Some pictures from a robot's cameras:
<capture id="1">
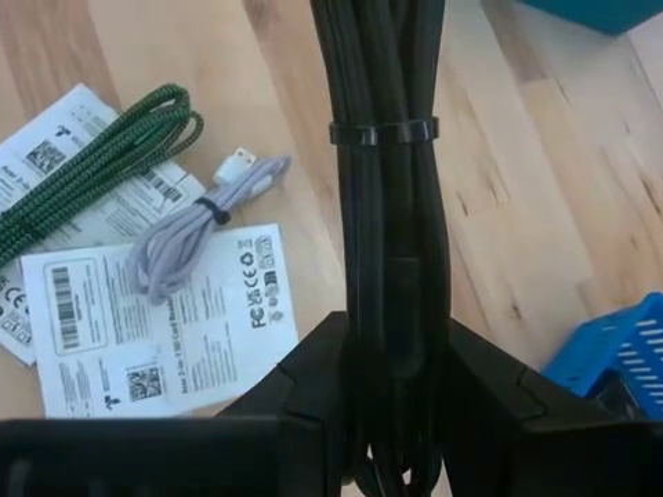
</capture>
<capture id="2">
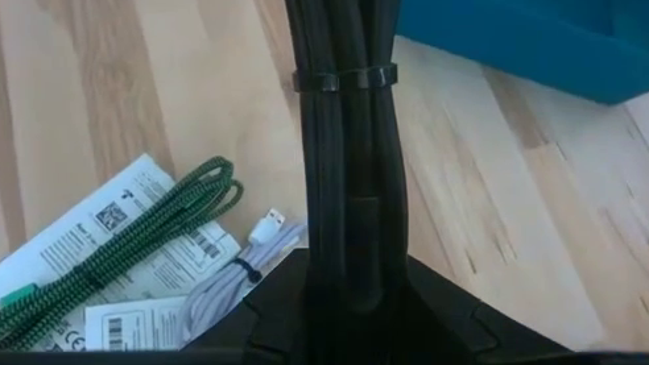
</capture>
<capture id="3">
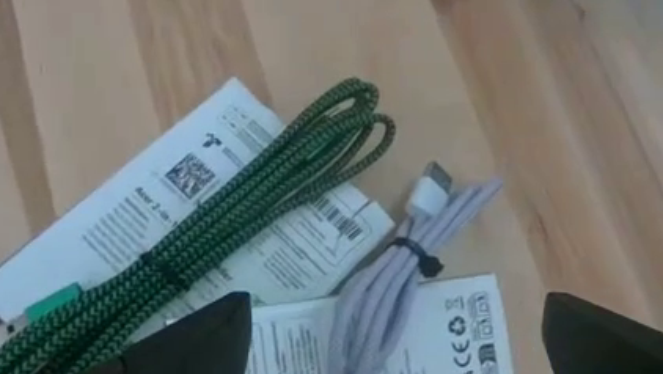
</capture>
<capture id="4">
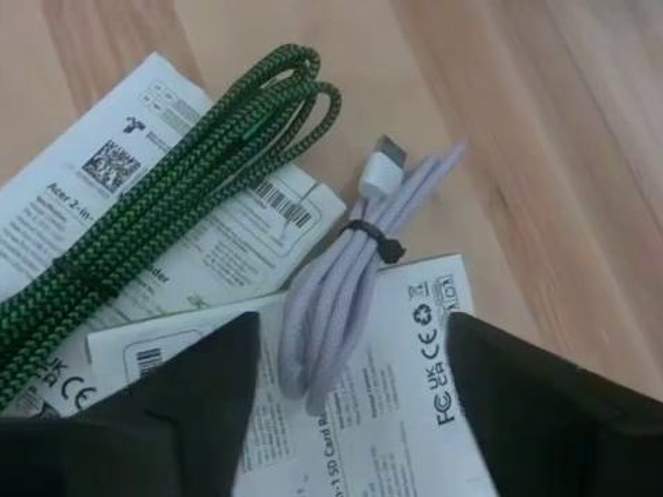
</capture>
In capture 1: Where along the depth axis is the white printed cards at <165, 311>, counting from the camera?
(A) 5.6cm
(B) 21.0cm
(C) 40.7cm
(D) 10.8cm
B
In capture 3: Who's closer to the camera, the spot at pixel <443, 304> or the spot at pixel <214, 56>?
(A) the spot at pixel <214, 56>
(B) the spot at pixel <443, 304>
B
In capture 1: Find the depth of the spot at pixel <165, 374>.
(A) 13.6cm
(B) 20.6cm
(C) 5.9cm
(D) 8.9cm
B
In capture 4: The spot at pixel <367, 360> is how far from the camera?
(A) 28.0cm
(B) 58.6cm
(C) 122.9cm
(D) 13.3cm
D
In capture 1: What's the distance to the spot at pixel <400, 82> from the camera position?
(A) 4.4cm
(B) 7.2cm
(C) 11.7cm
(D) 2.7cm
B
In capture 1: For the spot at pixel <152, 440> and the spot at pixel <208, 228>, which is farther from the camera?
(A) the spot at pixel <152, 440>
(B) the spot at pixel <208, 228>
B
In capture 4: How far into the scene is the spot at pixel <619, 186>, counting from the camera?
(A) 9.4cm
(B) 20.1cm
B
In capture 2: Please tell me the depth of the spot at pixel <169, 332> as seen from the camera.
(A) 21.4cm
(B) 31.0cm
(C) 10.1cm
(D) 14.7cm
A
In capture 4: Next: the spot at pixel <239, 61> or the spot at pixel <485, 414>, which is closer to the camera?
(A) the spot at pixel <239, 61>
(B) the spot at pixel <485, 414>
B
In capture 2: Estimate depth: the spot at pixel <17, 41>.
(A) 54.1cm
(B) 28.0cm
B
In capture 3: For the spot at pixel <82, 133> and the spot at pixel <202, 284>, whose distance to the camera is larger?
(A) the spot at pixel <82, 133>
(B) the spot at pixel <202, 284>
A
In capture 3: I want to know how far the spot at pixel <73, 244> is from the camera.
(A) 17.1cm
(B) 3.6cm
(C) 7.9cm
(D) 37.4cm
A
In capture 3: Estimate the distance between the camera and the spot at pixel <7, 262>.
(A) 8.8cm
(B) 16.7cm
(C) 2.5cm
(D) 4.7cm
B
